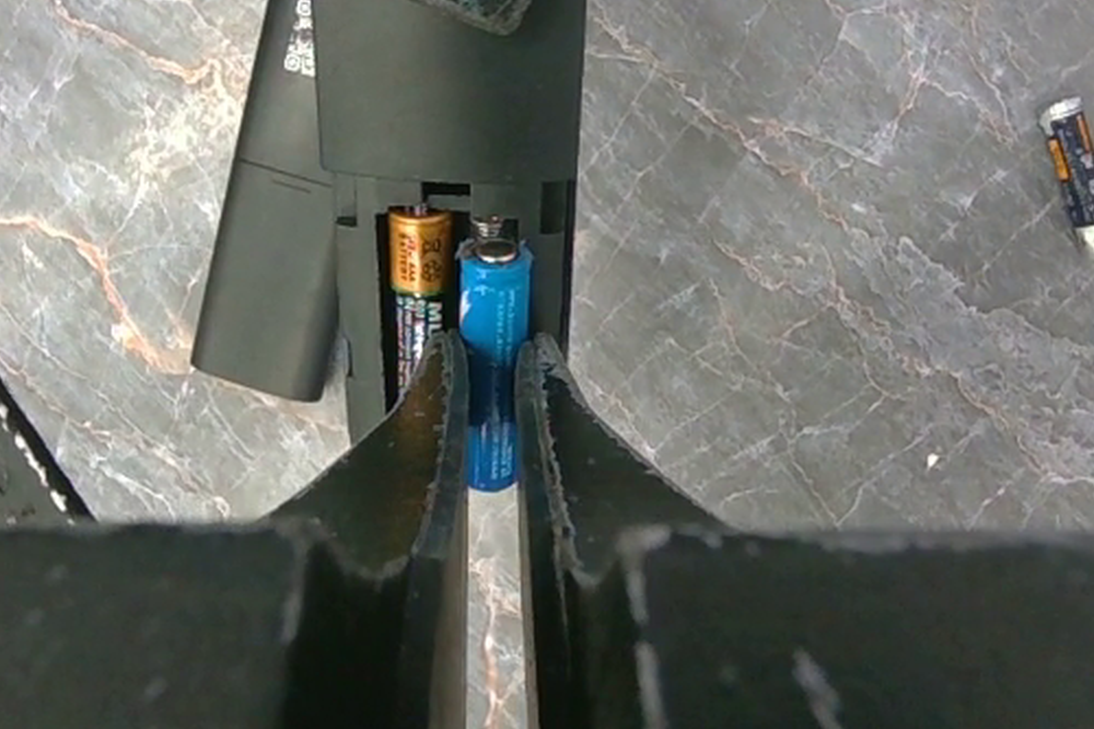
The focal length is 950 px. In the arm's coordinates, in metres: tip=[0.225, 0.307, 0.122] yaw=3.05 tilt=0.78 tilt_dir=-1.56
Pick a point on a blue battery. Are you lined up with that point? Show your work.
Blue battery: at (495, 292)
Going straight down, the gripper lands at: (543, 260)
Gap right in the image ≈ 0.002 m
Gap up in the image ≈ 0.012 m (as if seen from straight overhead; perspective puts the point's pixel below the landing spot)
Image right, in the arm's axes = (cos(yaw), sin(yaw)) = (cos(3.05), sin(3.05)) = (-0.996, 0.091)
Image up, in the arm's axes = (-sin(yaw), cos(yaw)) = (-0.091, -0.996)
Move = gap right × image right + gap up × image up = 0.002 × (-0.996, 0.091) + 0.012 × (-0.091, -0.996) = (-0.003, -0.012) m
Target = tip + move = (0.225, 0.307) + (-0.003, -0.012) = (0.222, 0.295) m
Distance to move = √((-0.003)² + (-0.012)²) = 0.012 m
Lined up (within 0.02 m)? 0.012 < 0.02, so yes
